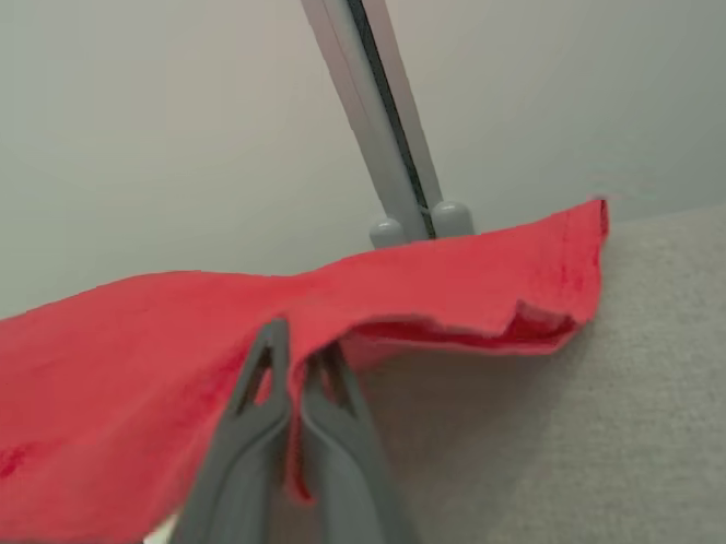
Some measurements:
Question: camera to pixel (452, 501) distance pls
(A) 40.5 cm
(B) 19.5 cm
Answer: B

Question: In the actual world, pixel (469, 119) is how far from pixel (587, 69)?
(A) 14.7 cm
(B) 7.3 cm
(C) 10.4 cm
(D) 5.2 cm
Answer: C

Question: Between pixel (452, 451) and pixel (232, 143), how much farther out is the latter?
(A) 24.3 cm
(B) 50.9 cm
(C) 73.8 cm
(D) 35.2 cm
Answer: D

